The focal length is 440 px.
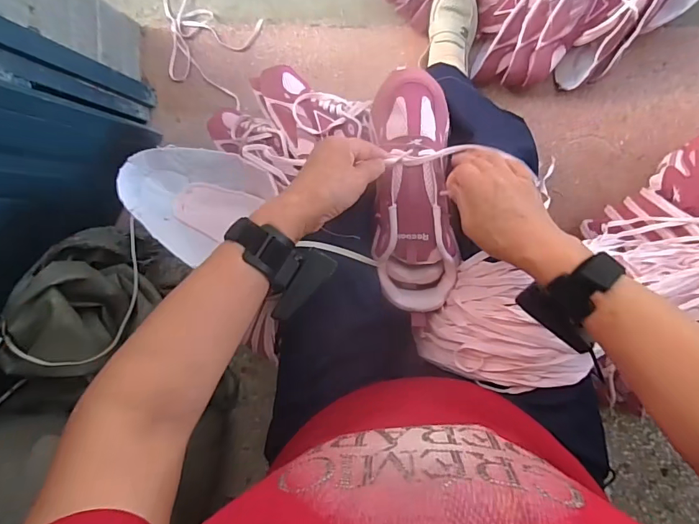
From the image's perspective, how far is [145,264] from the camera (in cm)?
92.9

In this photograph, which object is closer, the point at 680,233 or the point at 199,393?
the point at 199,393

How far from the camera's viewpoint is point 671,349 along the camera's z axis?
0.287m

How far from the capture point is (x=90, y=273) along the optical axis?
781 mm

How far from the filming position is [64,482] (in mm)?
260

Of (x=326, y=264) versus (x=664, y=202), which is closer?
(x=326, y=264)

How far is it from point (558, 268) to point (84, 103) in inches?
32.40

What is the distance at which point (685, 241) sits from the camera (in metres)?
0.675

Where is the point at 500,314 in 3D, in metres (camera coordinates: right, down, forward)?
(0.148, 0.051, 0.436)

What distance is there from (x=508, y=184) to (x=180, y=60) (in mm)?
832

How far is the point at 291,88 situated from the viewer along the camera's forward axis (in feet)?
2.243

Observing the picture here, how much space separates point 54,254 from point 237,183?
1.474 ft

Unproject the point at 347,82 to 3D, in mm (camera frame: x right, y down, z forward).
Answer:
(-3, -364, 888)

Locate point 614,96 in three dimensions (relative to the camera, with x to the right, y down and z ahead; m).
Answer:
(0.505, -0.315, 0.824)

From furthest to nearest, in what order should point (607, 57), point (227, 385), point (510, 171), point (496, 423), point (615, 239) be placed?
1. point (227, 385)
2. point (607, 57)
3. point (615, 239)
4. point (510, 171)
5. point (496, 423)

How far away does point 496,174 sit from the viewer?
0.403 m

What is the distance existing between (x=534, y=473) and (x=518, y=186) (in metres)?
0.247

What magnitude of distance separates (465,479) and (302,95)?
1.941 ft

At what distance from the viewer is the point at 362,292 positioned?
489 mm

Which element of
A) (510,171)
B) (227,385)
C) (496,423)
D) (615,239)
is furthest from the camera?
(227,385)

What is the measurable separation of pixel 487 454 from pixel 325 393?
268 millimetres

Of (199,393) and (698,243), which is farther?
(698,243)

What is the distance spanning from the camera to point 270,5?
93.9cm
